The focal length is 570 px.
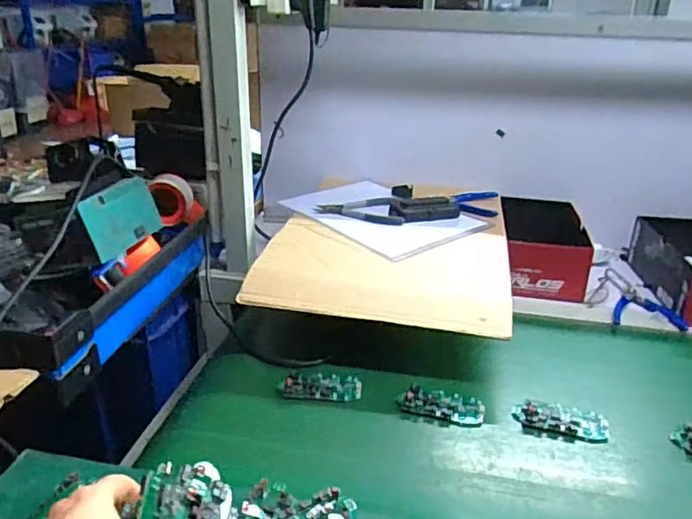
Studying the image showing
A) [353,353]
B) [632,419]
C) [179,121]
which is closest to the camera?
[632,419]

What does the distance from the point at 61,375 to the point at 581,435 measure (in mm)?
554

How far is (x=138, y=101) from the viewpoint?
1652 millimetres

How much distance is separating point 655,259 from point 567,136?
0.247 m

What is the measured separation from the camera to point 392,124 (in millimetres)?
1101

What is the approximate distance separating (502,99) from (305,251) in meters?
0.466

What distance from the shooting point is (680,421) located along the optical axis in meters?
0.647

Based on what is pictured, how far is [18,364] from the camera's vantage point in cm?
60.3

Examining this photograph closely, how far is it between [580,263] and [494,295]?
0.747 feet

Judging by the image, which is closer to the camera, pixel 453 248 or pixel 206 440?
pixel 206 440

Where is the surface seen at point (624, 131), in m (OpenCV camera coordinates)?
(0.460, -0.211, 0.950)

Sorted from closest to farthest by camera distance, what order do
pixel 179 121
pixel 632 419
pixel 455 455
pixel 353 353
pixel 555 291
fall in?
pixel 455 455 → pixel 632 419 → pixel 353 353 → pixel 555 291 → pixel 179 121

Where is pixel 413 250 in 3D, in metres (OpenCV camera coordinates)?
(0.093, -0.013, 0.790)

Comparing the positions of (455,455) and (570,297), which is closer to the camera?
(455,455)

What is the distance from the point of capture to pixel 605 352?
0.766m

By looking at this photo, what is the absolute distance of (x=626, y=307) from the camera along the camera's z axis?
855 mm

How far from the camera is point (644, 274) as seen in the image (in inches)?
36.98

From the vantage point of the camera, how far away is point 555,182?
39.60 inches

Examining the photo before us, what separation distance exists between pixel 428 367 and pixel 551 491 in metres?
0.231

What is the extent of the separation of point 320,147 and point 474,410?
66.3 centimetres

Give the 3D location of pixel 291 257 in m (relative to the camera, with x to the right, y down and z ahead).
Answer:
(-0.072, -0.003, 0.765)

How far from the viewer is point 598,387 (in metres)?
0.707
